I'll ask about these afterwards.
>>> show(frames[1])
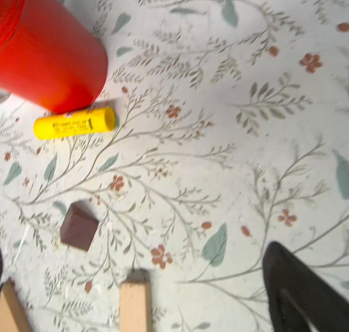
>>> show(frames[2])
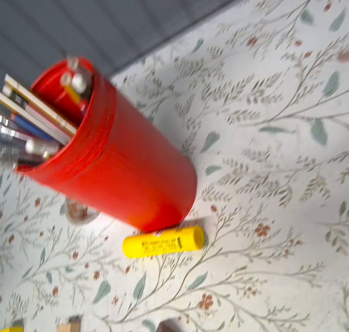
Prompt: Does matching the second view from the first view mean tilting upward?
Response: Yes

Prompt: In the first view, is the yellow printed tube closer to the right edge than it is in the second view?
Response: No

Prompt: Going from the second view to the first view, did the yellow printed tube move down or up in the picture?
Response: Up

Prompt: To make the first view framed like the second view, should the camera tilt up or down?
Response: Up

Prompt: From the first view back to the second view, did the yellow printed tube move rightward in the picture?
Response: Yes

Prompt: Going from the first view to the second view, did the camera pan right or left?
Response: Left

